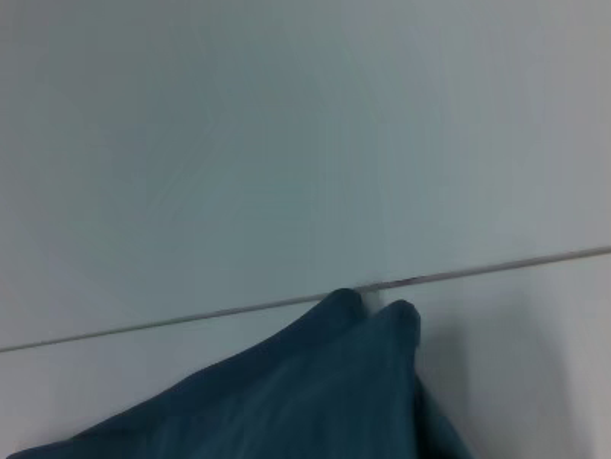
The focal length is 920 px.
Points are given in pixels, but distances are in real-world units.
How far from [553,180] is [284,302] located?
15.3 centimetres

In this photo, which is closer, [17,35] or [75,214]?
[75,214]

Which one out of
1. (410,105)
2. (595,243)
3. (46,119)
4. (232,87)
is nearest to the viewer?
(595,243)

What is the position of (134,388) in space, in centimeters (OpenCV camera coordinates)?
(-9.8, 9.1, 52.9)

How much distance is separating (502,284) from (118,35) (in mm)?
389

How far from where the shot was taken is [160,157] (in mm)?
608

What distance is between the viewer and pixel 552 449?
1.295 ft

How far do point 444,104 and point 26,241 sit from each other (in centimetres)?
31.5

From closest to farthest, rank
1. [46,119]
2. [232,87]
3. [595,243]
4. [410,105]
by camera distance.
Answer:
[595,243]
[410,105]
[232,87]
[46,119]

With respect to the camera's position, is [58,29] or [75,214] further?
[58,29]

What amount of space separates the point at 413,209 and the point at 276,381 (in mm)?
114

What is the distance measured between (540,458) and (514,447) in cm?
1.2

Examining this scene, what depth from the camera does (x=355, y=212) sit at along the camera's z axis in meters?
0.503

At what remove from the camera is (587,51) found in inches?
18.58

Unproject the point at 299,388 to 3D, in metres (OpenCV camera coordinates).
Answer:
(-0.003, 0.078, 0.458)

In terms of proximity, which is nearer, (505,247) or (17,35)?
(505,247)

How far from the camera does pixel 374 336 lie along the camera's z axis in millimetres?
443

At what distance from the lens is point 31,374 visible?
0.580 m

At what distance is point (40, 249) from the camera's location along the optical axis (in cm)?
63.1

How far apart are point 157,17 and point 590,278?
1.294ft

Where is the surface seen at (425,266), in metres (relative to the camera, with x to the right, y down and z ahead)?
(0.060, 0.018, 0.465)

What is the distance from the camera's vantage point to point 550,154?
0.457 meters

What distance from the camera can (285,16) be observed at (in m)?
0.605
